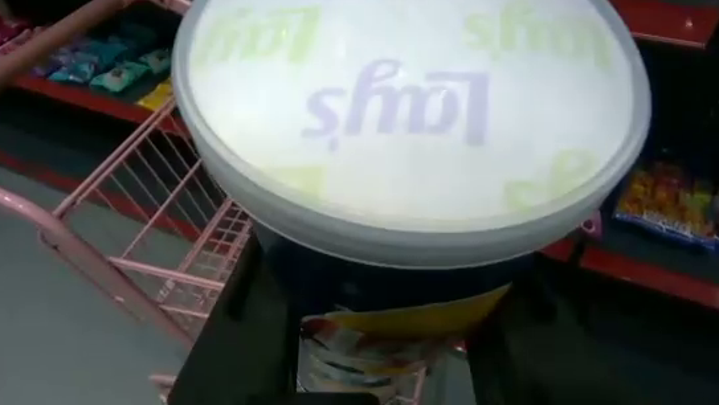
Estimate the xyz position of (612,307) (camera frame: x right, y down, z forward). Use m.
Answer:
(0.644, 0.268, 1.116)

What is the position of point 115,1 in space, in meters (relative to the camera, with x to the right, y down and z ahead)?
(-0.362, -0.299, 0.635)

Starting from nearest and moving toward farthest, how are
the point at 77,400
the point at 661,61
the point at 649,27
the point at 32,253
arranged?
the point at 649,27 → the point at 661,61 → the point at 77,400 → the point at 32,253

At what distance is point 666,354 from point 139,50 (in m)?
1.538

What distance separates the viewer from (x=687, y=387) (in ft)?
3.309

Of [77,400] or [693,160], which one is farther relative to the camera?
[77,400]

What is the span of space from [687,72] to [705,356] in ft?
2.263

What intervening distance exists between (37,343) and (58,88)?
0.705 meters

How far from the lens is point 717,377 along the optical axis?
101.9 cm

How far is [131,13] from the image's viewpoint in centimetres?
119.7

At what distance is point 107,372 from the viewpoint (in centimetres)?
110.9

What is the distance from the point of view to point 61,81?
111.8 cm

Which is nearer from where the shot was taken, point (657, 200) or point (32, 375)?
point (657, 200)

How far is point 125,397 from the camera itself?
3.522 ft

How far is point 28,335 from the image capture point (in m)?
1.181

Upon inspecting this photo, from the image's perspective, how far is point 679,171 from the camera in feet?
2.777

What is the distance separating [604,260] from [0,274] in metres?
1.628

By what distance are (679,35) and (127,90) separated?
1106 millimetres

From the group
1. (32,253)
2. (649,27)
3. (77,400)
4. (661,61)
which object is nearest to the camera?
(649,27)

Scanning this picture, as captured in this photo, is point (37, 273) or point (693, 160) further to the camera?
point (37, 273)

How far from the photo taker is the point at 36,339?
117.6cm

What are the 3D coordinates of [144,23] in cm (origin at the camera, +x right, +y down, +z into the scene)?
(-60.6, -50.8, 121.0)

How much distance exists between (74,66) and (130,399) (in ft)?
2.862
